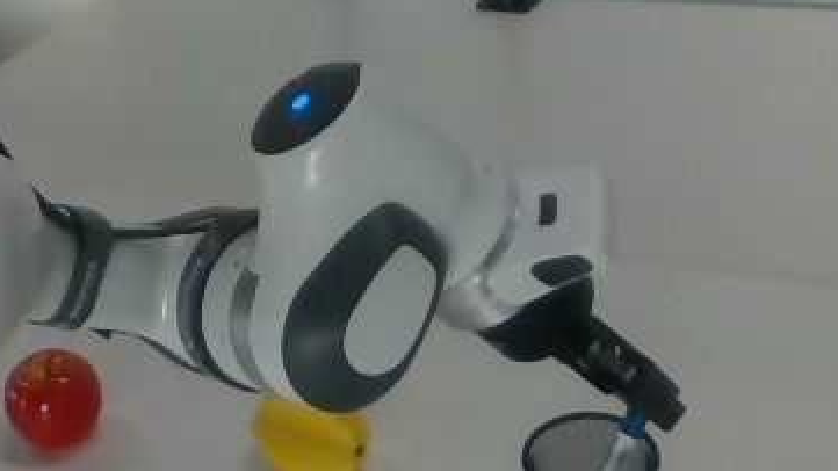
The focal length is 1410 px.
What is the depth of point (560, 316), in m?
0.827
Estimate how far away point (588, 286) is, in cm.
84.4
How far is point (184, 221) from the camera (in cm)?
81.7
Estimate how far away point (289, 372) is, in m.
0.715
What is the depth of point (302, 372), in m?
0.714
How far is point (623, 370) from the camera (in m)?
0.837
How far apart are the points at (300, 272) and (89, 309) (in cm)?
12.2
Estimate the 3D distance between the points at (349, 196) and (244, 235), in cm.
7.9
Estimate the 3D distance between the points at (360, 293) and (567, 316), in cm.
17.8
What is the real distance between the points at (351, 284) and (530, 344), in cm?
17.2
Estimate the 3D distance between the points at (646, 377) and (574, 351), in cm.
4.5
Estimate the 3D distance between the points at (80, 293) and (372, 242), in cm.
15.9
